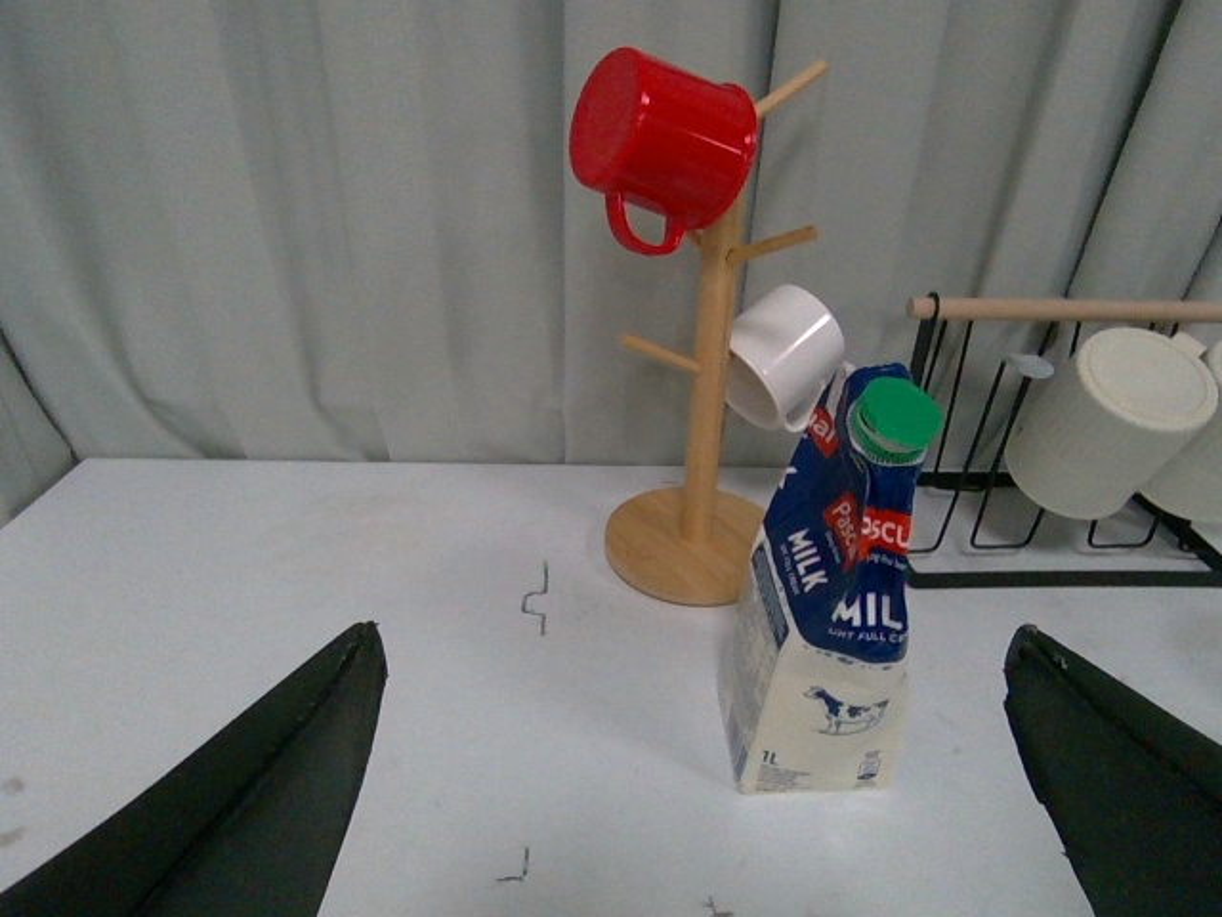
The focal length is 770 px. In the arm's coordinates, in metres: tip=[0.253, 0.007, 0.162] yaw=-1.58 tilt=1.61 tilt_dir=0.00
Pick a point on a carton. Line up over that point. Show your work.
Carton: at (831, 595)
Spot straight below the gripper: below the picture
Offset right in the picture ≈ 0.078 m
Offset up in the picture ≈ 0.152 m
Picture right, in the arm's axes = (cos(yaw), sin(yaw)) = (cos(-1.58), sin(-1.58)) = (-0.009, -1.000)
Picture up, in the arm's axes = (-sin(yaw), cos(yaw)) = (1.000, -0.009)
Move = offset right * picture right + offset up * picture up = 0.078 * (-0.009, -1.000) + 0.152 * (1.000, -0.009) = (0.151, -0.079) m
New position = tip + move = (0.253, 0.007) + (0.151, -0.079) = (0.404, -0.072) m
Distance to move = sqrt(0.151^2 + (-0.079)^2) = 0.170 m
Lined up before the move (within 0.02 m)? 0.170 >= 0.02, so no
